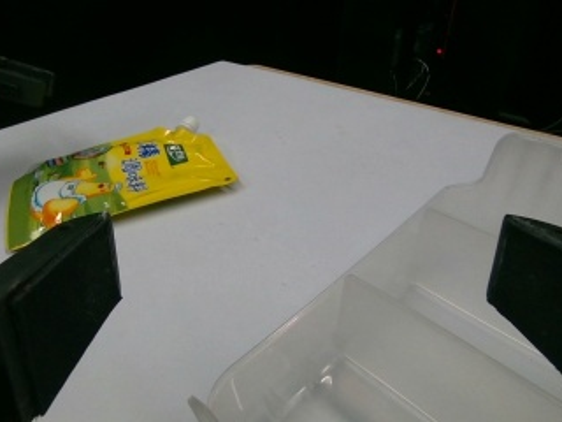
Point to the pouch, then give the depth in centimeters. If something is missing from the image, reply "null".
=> (115, 180), 35.8 cm
